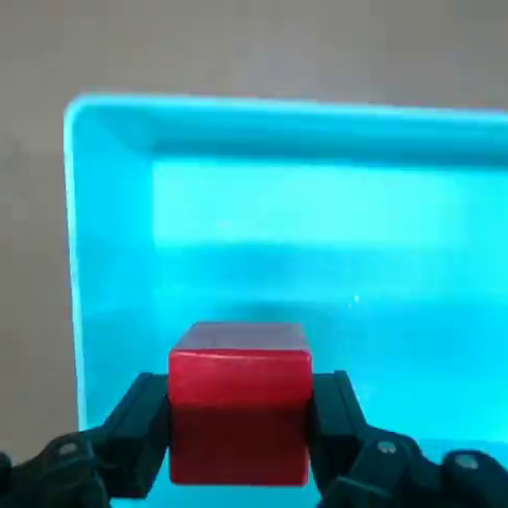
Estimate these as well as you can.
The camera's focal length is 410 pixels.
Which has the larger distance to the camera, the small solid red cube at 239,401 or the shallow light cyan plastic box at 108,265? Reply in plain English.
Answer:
The farther one is the shallow light cyan plastic box.
